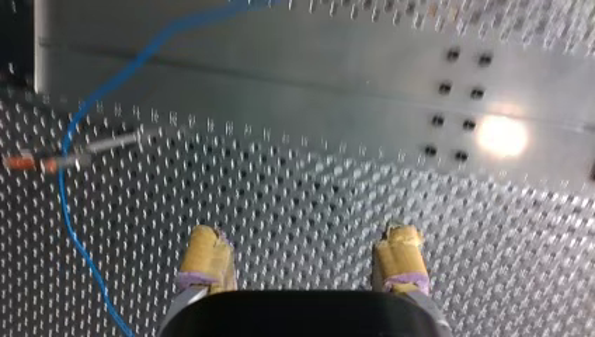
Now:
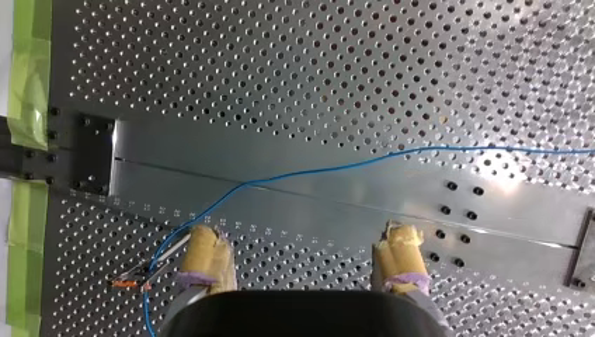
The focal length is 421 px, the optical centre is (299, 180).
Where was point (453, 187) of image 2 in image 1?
[454, 57]
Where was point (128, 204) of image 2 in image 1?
[59, 102]
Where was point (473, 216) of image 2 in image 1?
[478, 96]
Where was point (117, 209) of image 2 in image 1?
[46, 108]
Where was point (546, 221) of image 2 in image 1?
[569, 97]
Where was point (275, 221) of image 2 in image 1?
[236, 114]
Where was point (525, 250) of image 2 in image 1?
[543, 137]
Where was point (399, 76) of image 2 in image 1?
out of view
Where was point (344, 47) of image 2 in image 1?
out of view
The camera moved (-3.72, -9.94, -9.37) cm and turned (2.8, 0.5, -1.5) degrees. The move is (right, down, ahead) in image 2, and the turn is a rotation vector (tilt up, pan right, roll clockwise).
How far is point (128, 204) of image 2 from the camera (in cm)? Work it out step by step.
Same point in image 1: (59, 102)
Lens distortion: small
Corrected for the turn = (59, 102) rotated by (-2.8, -0.5, 1.5) degrees = (58, 117)
Shift in y = 117 - 204 = -87 px
Pixels from centre = 117 - 180 = -63 px
Depth = (focal length × move down - pixels from centre × move ahead) / shift = (421 × (-9.94) - (-63) × (-9.37)) / (-87) = (-4184.74 - 590.31) / (-87) = -4775.05 / (-87) = 54.9 cm
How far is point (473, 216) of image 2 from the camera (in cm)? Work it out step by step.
Same point in image 1: (478, 96)
Lens distortion: small
Corrected for the turn = (478, 96) rotated by (-2.8, -0.5, 1.5) degrees = (474, 122)
Shift in y = 122 - 216 = -94 px
Pixels from centre = 122 - 180 = -58 px
Depth = (focal length × move down - pixels from centre × move ahead) / shift = (421 × (-9.94) - (-58) × (-9.37)) / (-94) = (-4184.74 - 543.46) / (-94) = -4728.2 / (-94) = 50.3 cm
